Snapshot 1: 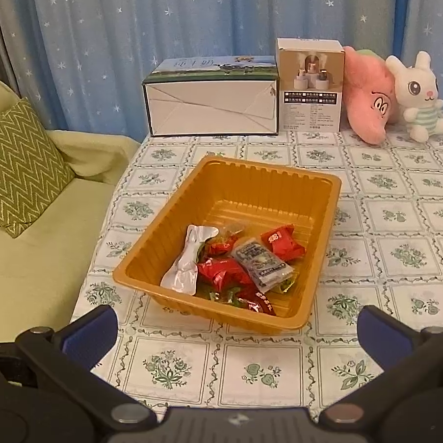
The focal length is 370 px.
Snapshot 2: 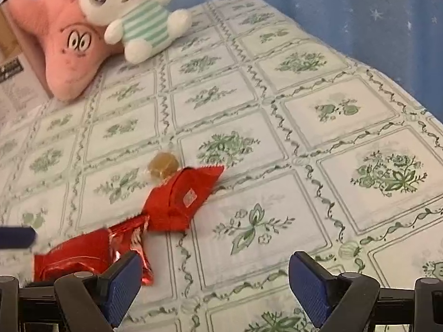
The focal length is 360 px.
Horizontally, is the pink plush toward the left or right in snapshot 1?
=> right
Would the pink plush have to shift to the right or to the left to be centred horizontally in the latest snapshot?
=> right
